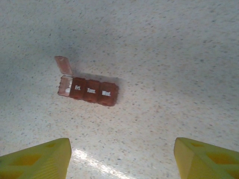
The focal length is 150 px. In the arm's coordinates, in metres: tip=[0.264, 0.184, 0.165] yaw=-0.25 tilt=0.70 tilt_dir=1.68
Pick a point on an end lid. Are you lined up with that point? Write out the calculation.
End lid: at (63, 65)
Going straight down, the gripper lands at: (148, 128)
Gap right in the picture ~ -0.138 m
Gap up in the picture ~ 0.109 m
Picture right, in the arm's axes = (cos(yaw), sin(yaw)) = (cos(-0.25), sin(-0.25)) = (0.969, -0.247)
Picture up, in the arm's axes = (-sin(yaw), cos(yaw)) = (0.247, 0.969)
Move = gap right * picture right + gap up * picture up = -0.138 * (0.969, -0.247) + 0.109 * (0.247, 0.969) = (-0.107, 0.140) m
Goal = tip + move = (0.264, 0.184) + (-0.107, 0.140) = (0.157, 0.324) m
Length of the move = sqrt((-0.107)**2 + 0.140**2) = 0.176 m
Lined up (within 0.02 m)? 0.176 >= 0.02, so no
